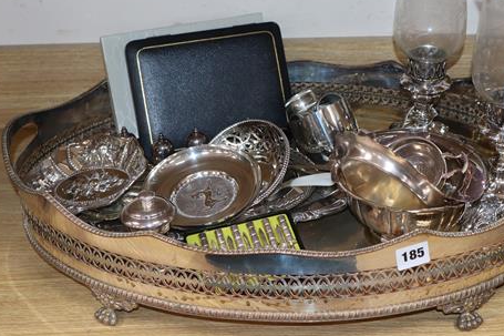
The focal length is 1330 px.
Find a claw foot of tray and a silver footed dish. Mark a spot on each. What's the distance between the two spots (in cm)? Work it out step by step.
Claw foot of tray: at (468, 309), depth ≈ 135.4 cm
Silver footed dish: at (205, 184), depth ≈ 146.9 cm
Offset across the image ≈ 30.2 cm
Depth offset = 146.9 − 135.4 = 11.5 cm
Total distance = √(offset across the image² + depth offset²) = √(30.2² + 11.5²) = 32.3 cm
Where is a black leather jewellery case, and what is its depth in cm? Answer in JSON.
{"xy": [207, 81], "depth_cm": 154.5}
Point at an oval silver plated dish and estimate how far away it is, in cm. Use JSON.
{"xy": [90, 171], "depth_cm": 147.5}
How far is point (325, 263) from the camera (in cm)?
128.1
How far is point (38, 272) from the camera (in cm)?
145.4
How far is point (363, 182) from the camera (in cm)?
137.0
